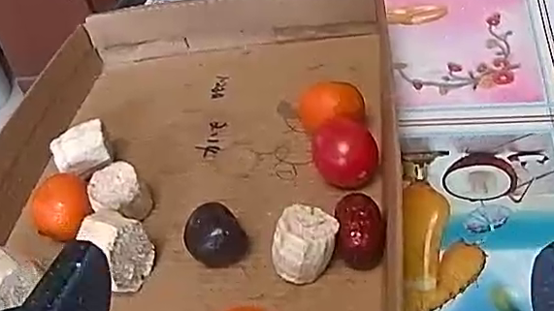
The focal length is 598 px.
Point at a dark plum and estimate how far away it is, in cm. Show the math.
Location: (214, 234)
Opposite edges: (191, 213), (238, 261)
Size in the image = sqrt((238 - 191)**2 + (261 - 213)**2) = 67 px
True size ~ 2.8 cm
Distance from the camera = focal length * true size / size in the image = 598 * 2.8 / 67 = 25.0 cm
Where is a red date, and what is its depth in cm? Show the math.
Location: (362, 230)
Opposite edges: (360, 194), (360, 269)
Size in the image = 269 - 194 = 75 px
True size ~ 3.0 cm
Distance from the camera = focal length * true size / size in the image = 598 * 3.0 / 75 = 23.9 cm
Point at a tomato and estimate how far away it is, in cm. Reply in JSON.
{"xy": [345, 152], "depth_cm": 25.7}
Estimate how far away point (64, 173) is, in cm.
28.8
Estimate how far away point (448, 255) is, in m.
0.232
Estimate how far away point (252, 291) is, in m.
0.229
